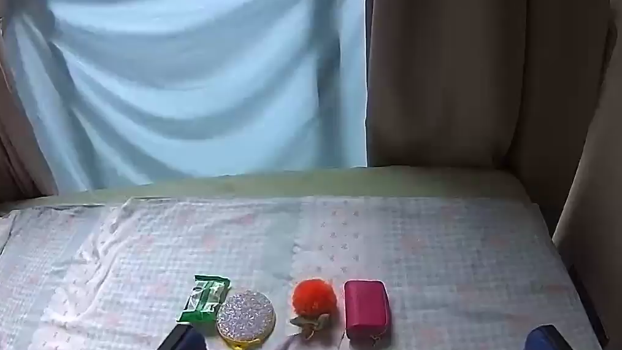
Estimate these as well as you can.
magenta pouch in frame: yes
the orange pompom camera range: 591 millimetres
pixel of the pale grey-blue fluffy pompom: not in view
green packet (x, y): 203,298
